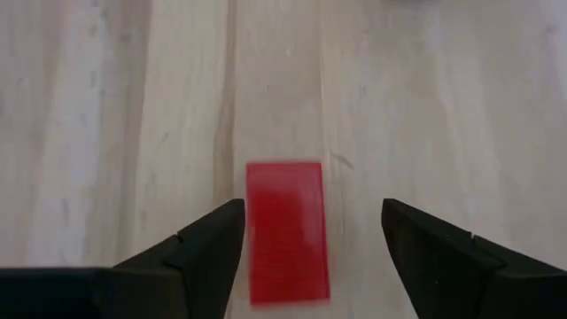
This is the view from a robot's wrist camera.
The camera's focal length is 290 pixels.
The side of the gripper that the red block at (285,232) is on is the left.
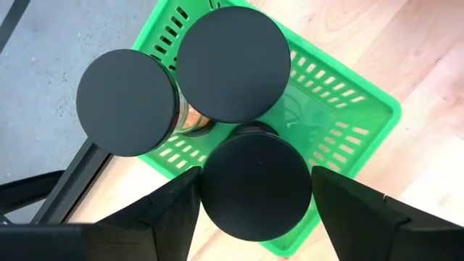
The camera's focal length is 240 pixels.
The side of the gripper that the green tray at (362,115) is on is the right.
